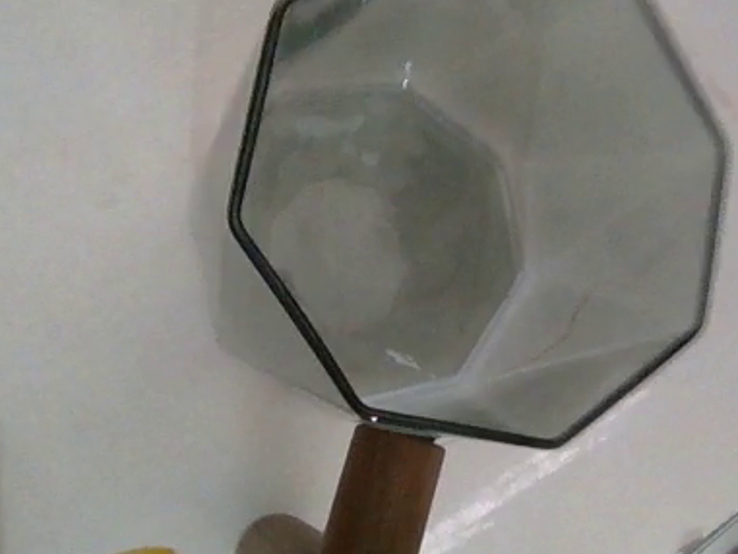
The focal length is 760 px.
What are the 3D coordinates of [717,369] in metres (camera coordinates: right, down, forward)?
(0.110, 0.029, 0.230)

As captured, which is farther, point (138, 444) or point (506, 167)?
point (506, 167)

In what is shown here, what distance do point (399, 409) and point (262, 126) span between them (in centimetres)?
8.3

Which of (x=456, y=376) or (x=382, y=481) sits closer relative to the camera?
(x=382, y=481)

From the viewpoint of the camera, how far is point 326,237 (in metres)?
0.206

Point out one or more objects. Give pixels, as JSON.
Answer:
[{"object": "grey glass dripper", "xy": [477, 181]}]

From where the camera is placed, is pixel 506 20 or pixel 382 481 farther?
pixel 506 20

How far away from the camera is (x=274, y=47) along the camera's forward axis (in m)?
0.206

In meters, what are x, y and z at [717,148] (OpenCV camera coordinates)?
(0.112, -0.041, 0.235)

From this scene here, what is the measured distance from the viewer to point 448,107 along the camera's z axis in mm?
217

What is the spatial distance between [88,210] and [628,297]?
0.151 meters

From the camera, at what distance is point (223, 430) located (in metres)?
0.197

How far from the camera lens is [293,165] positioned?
0.206 metres

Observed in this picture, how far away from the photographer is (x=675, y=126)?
0.233 metres

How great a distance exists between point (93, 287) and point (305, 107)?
0.071 m

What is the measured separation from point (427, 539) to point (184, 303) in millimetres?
90

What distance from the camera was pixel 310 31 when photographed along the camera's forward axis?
0.209m

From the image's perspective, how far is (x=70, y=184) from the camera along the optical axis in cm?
19.3
